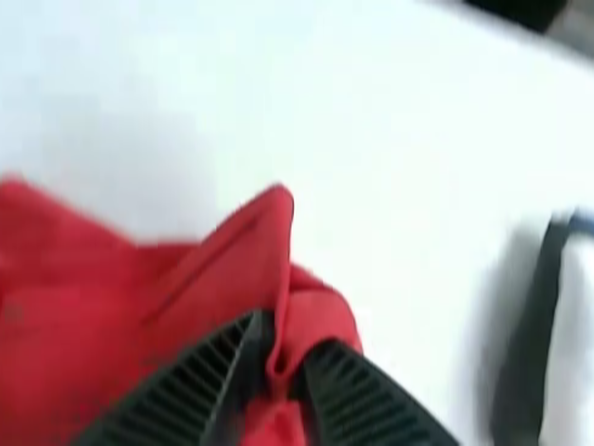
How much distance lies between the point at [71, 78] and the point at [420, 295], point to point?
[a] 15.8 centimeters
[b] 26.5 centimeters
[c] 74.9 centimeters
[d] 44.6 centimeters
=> b
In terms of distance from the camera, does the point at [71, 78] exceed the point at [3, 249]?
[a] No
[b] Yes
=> b
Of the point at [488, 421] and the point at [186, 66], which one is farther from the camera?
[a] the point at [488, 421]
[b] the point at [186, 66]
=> b
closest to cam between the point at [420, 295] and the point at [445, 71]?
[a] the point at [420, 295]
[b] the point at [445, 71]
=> a
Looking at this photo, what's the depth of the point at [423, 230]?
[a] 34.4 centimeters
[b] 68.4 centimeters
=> a
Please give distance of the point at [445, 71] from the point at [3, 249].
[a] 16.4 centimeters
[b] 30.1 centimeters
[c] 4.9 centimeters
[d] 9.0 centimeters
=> b
